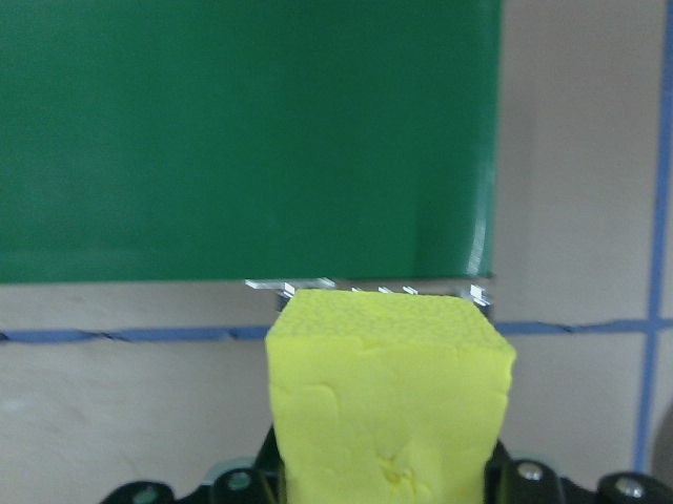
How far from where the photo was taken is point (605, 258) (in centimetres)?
34.1

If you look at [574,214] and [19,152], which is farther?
[574,214]

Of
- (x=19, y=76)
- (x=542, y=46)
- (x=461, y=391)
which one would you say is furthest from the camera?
(x=542, y=46)

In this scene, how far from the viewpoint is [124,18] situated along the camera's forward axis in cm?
24.0

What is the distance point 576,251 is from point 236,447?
0.278 m

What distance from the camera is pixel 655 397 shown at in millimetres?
357

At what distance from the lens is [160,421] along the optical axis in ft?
1.119

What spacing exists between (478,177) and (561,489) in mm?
178

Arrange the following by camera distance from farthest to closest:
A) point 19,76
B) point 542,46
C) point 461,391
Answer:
point 542,46 > point 19,76 > point 461,391

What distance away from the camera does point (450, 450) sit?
12.5cm

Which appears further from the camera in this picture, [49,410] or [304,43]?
[49,410]

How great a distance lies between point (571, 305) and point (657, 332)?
0.069 metres

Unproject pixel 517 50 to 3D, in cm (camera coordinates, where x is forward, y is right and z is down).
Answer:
(32.0, 11.7, -13.2)

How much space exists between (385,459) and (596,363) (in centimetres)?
28.5

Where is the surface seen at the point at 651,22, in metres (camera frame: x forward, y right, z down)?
(0.322, 0.207, -0.153)

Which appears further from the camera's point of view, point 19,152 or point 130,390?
point 130,390

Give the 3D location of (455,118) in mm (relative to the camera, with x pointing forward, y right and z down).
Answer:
(252, 59, -69)

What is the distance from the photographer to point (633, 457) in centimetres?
36.2

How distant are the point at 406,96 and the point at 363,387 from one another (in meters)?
0.173

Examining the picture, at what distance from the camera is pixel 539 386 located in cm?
35.1

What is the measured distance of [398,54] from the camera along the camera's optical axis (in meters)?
0.246

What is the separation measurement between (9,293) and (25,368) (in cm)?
5.3

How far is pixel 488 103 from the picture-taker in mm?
251
